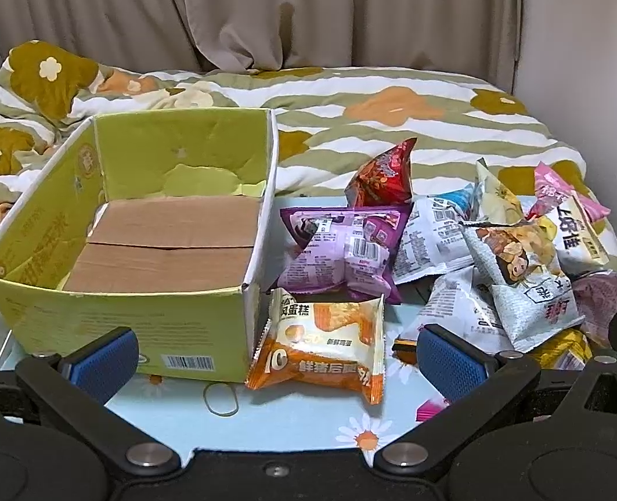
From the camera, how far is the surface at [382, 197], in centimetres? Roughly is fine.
Its depth is about 46 centimetres.
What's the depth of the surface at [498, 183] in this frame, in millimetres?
455 millimetres or so.
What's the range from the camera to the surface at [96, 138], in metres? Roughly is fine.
It's 0.51 metres away.
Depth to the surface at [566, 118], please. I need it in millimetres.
Looks like 1181 millimetres.
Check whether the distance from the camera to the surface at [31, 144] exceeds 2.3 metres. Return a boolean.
False
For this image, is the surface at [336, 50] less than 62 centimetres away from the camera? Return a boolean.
False
